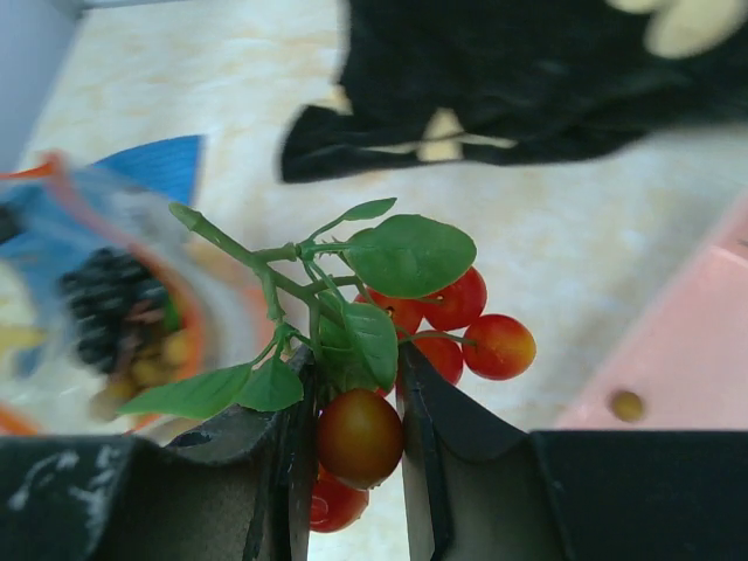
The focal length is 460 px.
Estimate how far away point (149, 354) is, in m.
0.266
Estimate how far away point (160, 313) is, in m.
0.271
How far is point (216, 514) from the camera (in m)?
0.048
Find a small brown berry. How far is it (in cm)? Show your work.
Pixel: (625, 406)
Opposite edges: (622, 420), (632, 391)
Apparent size = sqrt((632 - 622)^2 + (420 - 391)^2) = 31 px
Physical size: about 2.2 cm
Depth = focal length * physical size / apparent size = 460 * 2.2 / 31 = 32.6 cm
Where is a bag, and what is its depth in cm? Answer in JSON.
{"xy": [118, 304], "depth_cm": 26.6}
